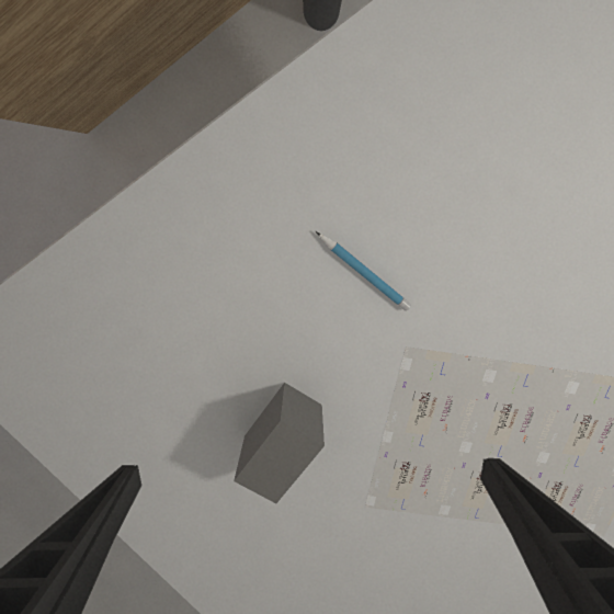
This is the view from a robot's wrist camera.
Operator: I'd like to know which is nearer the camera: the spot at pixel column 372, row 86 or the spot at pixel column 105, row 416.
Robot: The spot at pixel column 372, row 86.
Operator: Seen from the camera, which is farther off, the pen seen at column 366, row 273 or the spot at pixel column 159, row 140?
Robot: The spot at pixel column 159, row 140.
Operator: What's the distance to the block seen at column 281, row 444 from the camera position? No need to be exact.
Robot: Around 36 centimeters.
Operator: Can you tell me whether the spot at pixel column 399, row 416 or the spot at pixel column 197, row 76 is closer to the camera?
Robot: The spot at pixel column 399, row 416.
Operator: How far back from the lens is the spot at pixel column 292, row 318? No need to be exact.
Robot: Around 40 centimeters.
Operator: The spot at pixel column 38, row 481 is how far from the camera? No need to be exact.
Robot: Around 144 centimeters.
